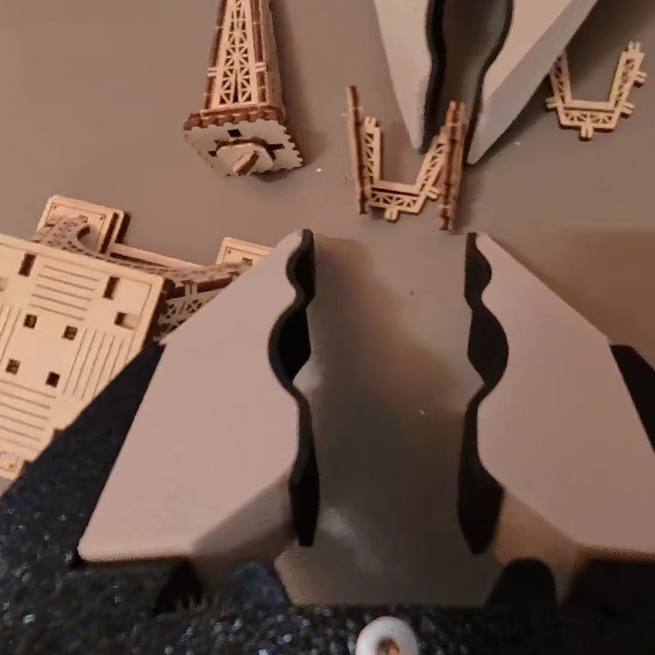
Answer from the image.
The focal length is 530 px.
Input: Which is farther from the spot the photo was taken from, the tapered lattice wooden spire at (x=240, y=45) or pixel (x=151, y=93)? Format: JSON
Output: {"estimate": "pixel (x=151, y=93)"}
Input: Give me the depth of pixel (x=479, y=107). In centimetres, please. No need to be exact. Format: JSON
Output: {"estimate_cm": 13}
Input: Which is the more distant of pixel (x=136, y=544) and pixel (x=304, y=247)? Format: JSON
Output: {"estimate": "pixel (x=304, y=247)"}
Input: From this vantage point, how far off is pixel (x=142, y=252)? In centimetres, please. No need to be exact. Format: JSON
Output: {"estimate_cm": 17}
